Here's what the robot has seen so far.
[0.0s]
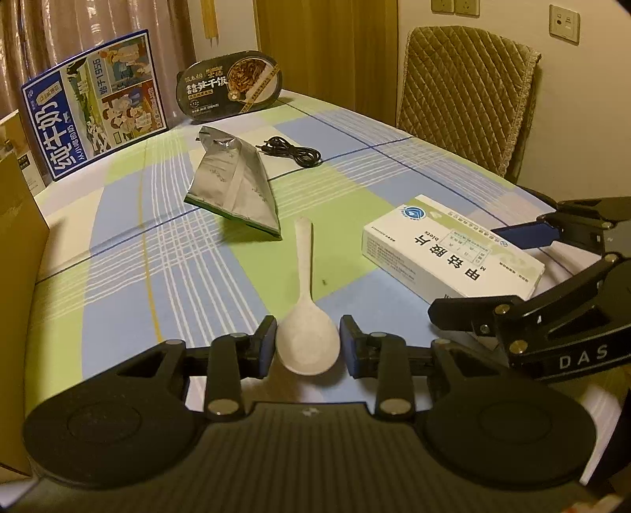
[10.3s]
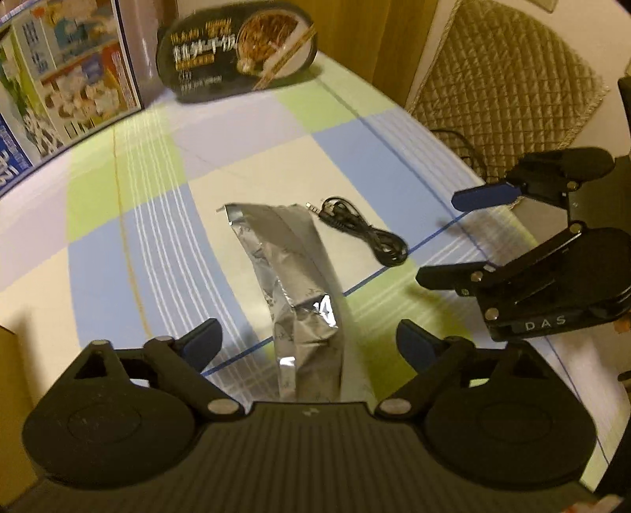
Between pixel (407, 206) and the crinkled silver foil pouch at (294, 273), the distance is 160 mm.
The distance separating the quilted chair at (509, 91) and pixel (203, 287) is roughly 733 mm.
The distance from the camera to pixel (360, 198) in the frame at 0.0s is 279 mm.
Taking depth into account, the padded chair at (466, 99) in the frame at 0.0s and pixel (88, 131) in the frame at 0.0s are 899 mm apart.
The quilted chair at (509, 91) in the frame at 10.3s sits 496 mm from the camera.
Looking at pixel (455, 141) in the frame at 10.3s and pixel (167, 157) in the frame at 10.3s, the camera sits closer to pixel (167, 157) in the frame at 10.3s.
